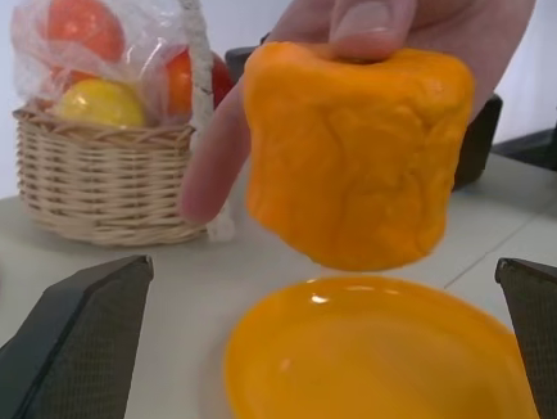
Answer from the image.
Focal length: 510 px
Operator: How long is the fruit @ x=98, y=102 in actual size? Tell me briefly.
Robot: Best guess, 5.8 centimeters.
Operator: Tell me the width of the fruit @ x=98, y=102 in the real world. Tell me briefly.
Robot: About 3.3 centimeters across.
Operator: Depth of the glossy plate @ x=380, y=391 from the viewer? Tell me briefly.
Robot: 30.9 centimeters or so.
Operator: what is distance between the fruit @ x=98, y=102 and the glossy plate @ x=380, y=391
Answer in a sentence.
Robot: That's roughly 29.7 centimeters.
